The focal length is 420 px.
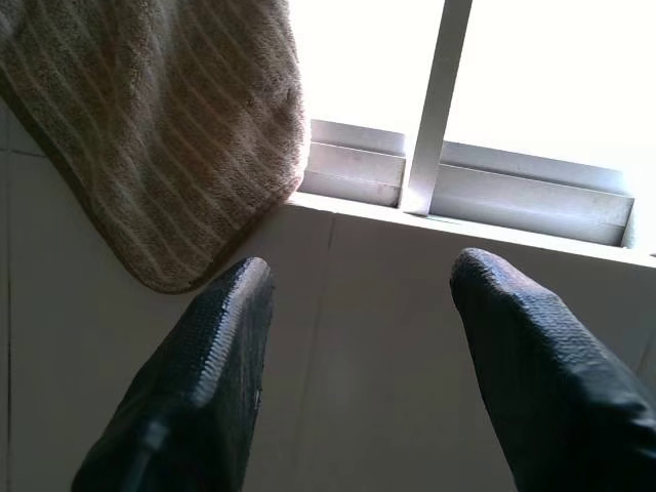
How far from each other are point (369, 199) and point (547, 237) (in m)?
0.125

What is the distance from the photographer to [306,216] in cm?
22.9

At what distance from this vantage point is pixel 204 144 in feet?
0.742

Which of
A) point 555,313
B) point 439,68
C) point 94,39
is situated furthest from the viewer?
point 439,68

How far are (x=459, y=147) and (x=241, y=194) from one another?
16.3 cm

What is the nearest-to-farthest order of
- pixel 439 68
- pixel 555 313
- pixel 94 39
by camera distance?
pixel 555 313, pixel 94 39, pixel 439 68

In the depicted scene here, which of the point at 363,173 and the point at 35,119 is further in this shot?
the point at 363,173

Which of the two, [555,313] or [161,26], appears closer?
[555,313]

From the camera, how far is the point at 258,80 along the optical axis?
235 millimetres

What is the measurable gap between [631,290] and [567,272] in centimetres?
3.6

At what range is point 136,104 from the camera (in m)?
0.217

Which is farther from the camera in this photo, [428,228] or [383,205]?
[383,205]

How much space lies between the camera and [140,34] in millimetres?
217

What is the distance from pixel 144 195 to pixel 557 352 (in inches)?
8.34

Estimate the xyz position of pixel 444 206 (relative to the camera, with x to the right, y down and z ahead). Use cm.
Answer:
(8.4, -2.5, 29.6)

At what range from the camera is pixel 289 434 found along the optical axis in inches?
10.08

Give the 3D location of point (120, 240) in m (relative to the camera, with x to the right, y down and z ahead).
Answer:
(-0.108, 0.000, 0.217)

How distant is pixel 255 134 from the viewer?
23.1 cm

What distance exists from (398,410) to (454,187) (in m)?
0.155

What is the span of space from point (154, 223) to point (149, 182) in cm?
2.3

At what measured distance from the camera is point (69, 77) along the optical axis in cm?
21.2

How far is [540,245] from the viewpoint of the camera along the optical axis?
233 mm

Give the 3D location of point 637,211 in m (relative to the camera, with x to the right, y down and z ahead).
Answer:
(0.217, -0.021, 0.288)
